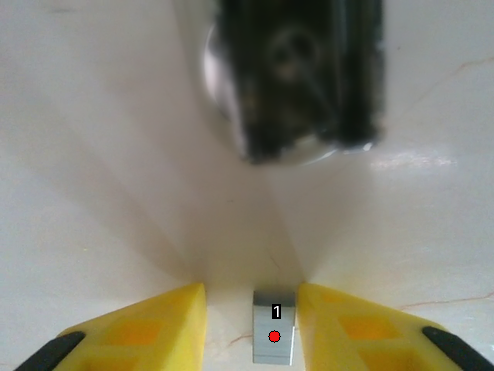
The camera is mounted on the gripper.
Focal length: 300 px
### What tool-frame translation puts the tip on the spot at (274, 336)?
0.7 cm to the right, 1.4 cm down, 0.3 cm back

